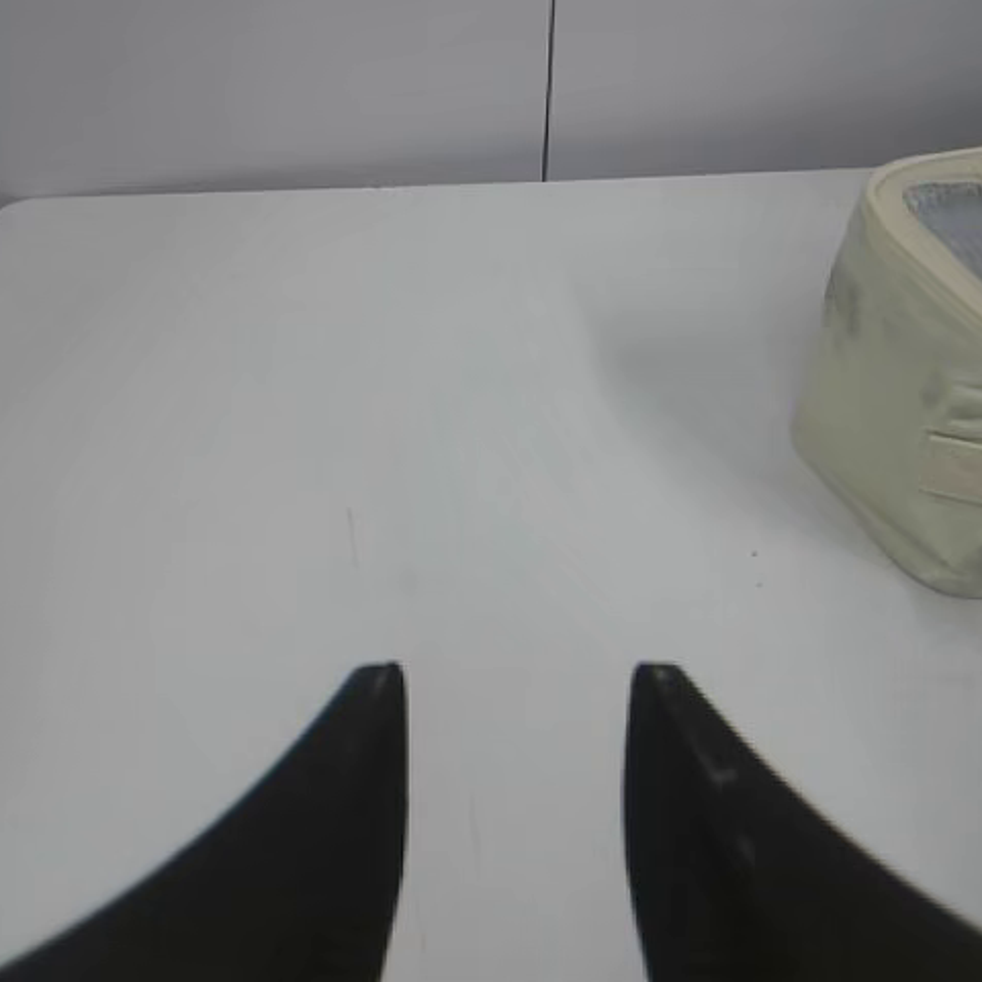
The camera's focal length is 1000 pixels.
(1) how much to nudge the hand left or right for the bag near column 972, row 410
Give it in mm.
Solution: right by 175 mm
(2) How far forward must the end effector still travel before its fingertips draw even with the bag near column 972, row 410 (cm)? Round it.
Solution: 26 cm
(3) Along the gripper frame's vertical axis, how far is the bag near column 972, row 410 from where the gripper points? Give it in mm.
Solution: down by 44 mm
